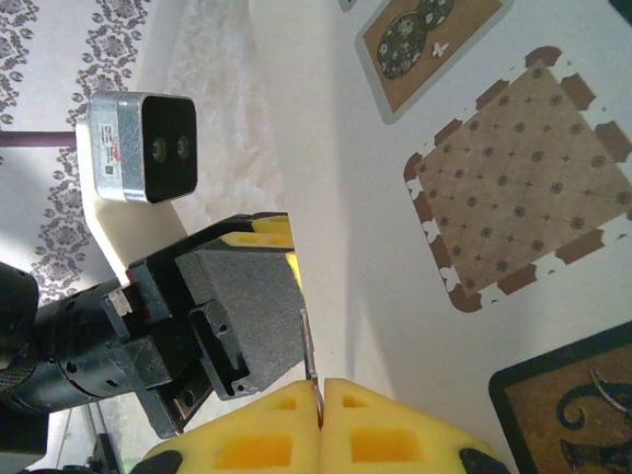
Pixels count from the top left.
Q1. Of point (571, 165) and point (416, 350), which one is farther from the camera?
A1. point (416, 350)

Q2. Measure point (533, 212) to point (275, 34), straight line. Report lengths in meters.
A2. 0.134

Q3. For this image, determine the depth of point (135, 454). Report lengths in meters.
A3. 0.438

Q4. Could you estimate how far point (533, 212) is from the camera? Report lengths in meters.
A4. 0.076

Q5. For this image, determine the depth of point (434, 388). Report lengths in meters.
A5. 0.087

